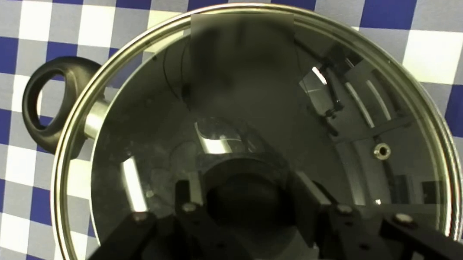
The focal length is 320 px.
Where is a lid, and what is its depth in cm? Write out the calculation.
Pixel: (269, 89)
Endpoints: (66, 124), (441, 118)
Span in pixels = sqrt((441 - 66)^2 + (124 - 118)^2) = 375 px
Actual span ≈ 24.0 cm
Depth = focal length * actual span / span in pixels = 320 * 24.0 / 375 = 20.5 cm
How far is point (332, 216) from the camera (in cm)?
12.2
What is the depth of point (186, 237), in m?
0.110
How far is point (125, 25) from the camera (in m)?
0.349
